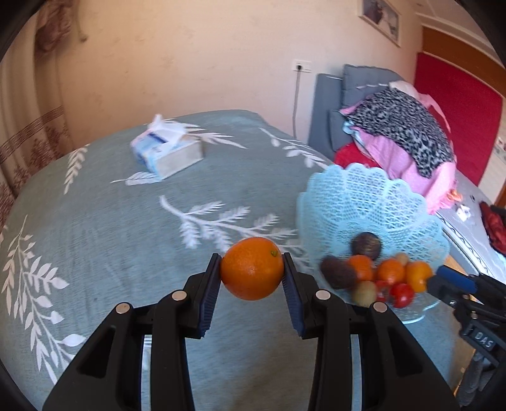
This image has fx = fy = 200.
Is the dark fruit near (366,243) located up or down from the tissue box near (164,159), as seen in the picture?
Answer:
down
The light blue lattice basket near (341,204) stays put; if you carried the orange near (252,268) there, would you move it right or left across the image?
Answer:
right
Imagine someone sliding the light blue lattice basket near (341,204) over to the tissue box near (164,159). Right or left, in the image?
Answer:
left
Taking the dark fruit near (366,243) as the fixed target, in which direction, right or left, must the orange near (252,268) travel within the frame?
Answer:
right
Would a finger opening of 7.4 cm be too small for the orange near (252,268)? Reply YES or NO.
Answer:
NO
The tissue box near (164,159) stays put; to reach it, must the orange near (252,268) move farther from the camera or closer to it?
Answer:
farther
